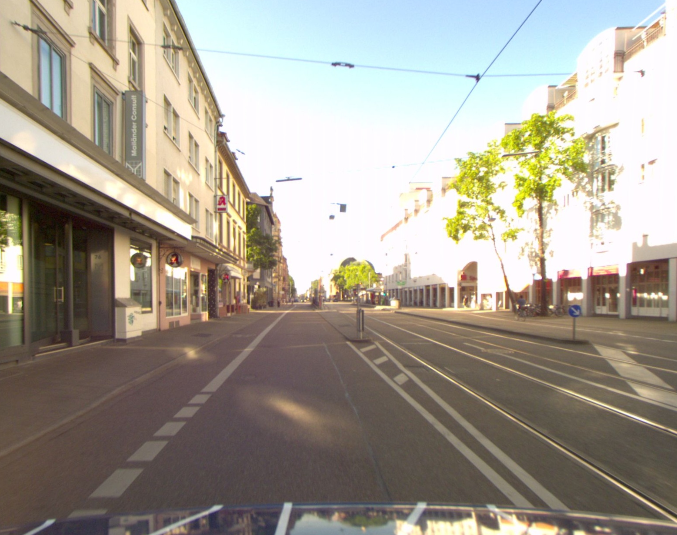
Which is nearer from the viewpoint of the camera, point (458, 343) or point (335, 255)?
point (458, 343)

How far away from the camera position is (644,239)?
26.2 m

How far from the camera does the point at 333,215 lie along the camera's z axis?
20.2 meters

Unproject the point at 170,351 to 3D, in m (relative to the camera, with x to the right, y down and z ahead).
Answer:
(-4.95, 2.43, 10.83)

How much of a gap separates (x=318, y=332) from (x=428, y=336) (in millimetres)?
4602

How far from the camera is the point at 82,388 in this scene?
639 centimetres

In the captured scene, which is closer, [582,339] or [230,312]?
[582,339]

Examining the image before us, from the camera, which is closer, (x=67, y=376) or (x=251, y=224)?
(x=67, y=376)

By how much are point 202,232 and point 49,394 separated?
16417 mm

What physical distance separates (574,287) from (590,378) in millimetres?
31704

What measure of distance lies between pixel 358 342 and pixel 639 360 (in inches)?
290

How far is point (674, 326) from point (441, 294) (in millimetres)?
38319

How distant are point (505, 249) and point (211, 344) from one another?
35485 millimetres

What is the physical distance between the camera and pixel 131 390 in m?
6.51

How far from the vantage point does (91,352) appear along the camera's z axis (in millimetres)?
9536

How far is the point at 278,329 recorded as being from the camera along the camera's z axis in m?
19.1

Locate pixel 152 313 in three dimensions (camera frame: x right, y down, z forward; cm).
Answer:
(-698, 170, 1386)

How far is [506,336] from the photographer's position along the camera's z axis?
17.0m

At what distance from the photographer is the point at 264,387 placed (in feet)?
23.2

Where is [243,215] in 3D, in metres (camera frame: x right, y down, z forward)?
(-9.21, -4.89, 37.21)

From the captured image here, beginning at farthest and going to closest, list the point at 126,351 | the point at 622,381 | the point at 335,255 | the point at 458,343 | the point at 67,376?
the point at 335,255 > the point at 458,343 > the point at 126,351 > the point at 622,381 > the point at 67,376

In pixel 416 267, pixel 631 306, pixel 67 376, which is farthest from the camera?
pixel 416 267

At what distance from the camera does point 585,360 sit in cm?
1106
